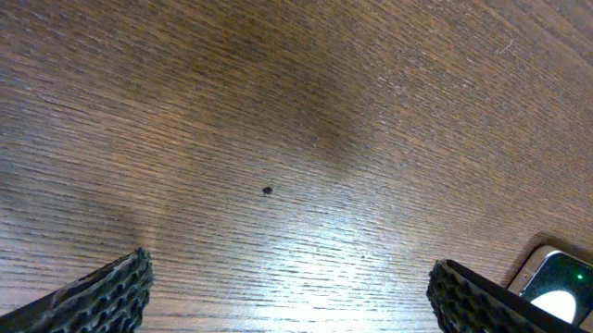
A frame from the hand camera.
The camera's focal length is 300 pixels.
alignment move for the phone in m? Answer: right: 0.145 m and down: 0.060 m
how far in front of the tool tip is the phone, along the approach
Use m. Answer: ~0.052 m
